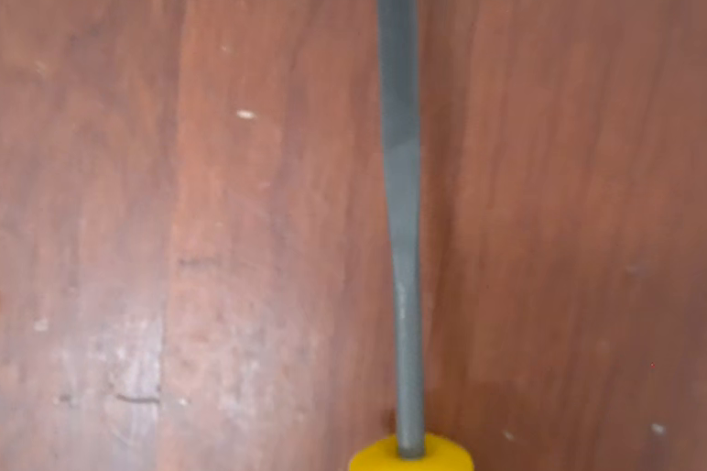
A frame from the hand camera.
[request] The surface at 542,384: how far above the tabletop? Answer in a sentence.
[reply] Measured up from the tabletop, the surface at 542,384 is at 0.0 centimetres.
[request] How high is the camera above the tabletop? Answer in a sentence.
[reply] The lens's height over the tabletop is 8.9 centimetres.
